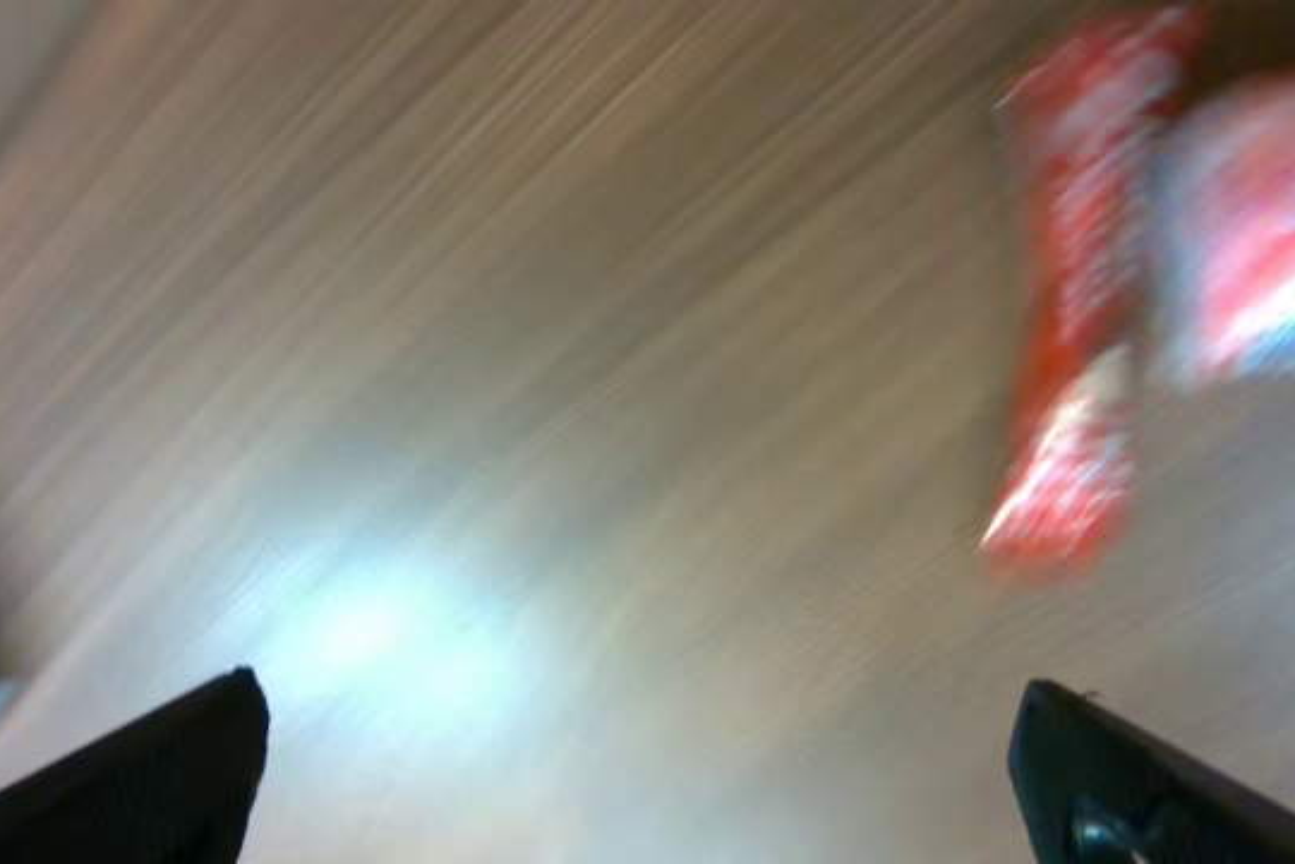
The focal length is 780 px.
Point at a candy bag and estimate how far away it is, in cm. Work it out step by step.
Location: (1286, 159)
Endpoints: (1285, 78), (1285, 370)
Apparent span = 370 - 78 = 292 px
Physical span ≈ 8.4 cm
Distance from the camera = focal length · physical span / apparent span = 780 · 8.4 / 292 = 22.4 cm
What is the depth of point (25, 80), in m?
0.313
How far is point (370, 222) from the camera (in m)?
0.292
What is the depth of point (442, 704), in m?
0.314
